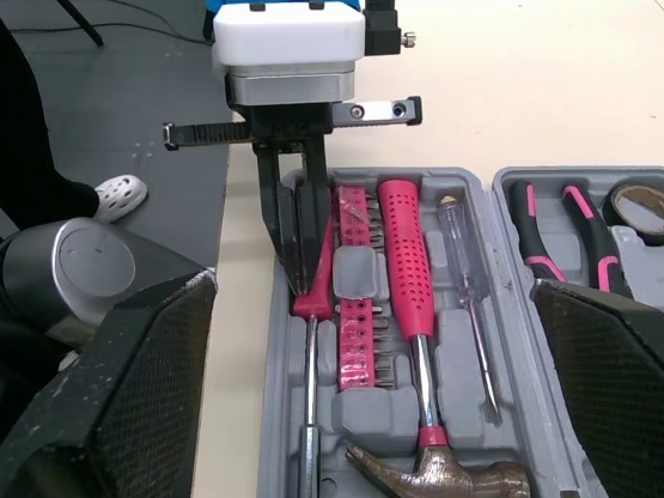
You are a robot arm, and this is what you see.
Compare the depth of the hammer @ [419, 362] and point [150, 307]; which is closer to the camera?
Point [150, 307].
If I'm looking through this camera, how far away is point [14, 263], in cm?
Roughly 31.1 cm.
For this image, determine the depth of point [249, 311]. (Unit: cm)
Roughly 25.2 cm.
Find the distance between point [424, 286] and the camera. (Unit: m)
Roughly 0.235 m.
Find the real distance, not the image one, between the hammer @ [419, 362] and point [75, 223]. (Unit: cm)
Roughly 26.2 cm.
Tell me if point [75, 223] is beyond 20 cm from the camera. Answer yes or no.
Yes.
